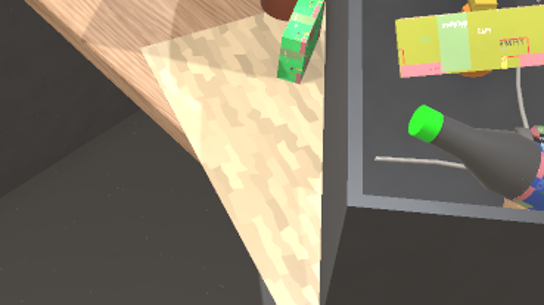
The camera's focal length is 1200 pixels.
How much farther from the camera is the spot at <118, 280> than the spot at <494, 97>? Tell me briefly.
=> It's 0.87m farther away.
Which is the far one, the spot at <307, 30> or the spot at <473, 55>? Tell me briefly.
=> the spot at <307, 30>
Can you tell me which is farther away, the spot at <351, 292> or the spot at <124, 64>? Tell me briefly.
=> The spot at <124, 64> sits farther back.
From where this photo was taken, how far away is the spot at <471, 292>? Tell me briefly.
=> Roughly 1.14m.
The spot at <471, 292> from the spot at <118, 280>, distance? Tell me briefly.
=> My estimate is 1.26m.
